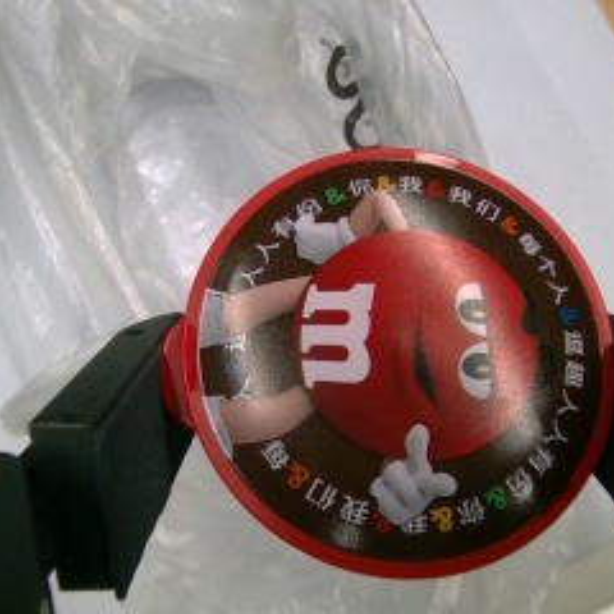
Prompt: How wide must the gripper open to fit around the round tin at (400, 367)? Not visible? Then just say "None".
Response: 0.062 m.

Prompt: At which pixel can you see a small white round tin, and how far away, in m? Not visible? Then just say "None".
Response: None

